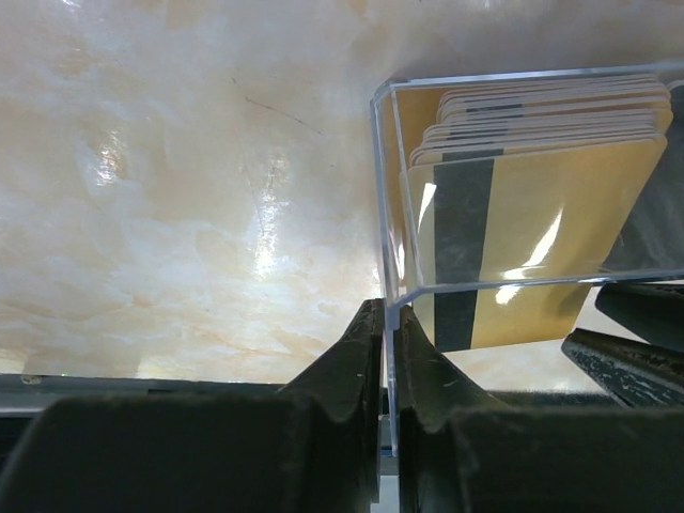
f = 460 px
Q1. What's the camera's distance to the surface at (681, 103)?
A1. 110 mm

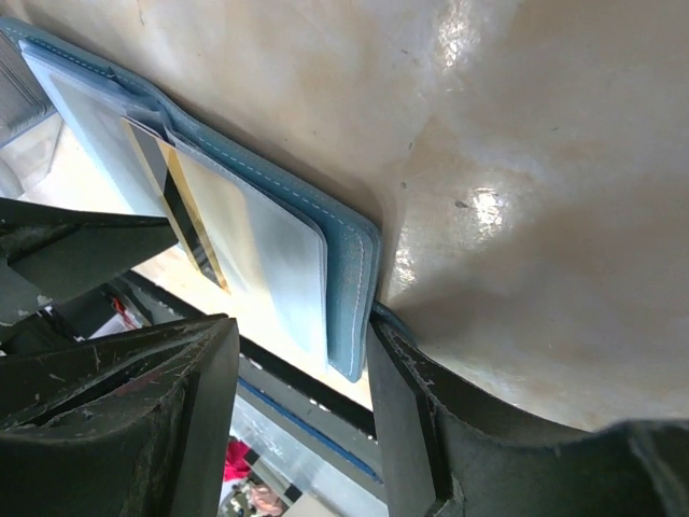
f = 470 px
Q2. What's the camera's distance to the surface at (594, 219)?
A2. 74 mm

